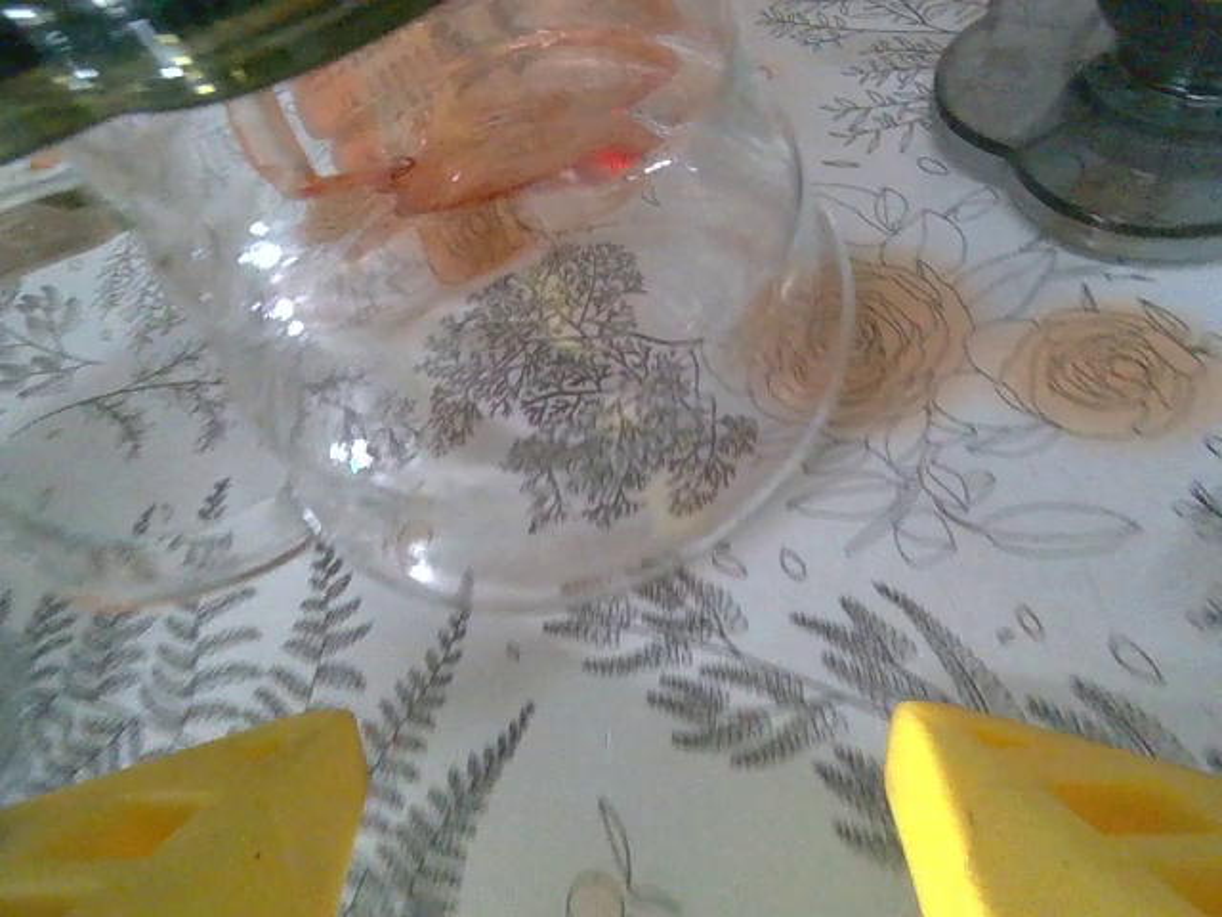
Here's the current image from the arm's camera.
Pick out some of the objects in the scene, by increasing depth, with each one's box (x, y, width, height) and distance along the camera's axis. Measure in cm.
- gray glass stand: [934, 0, 288, 262]; 13.6 cm
- clear glass teapot: [65, 0, 787, 606]; 17.0 cm
- clear glass cup: [0, 157, 311, 452]; 18.1 cm

